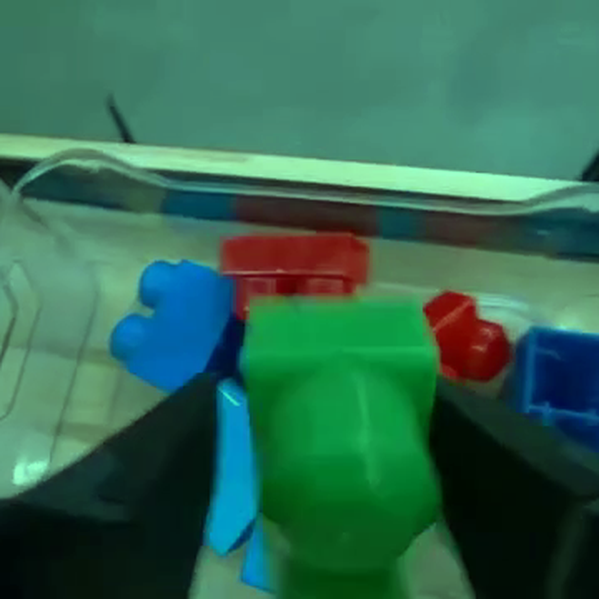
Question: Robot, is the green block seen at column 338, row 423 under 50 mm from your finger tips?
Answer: Yes.

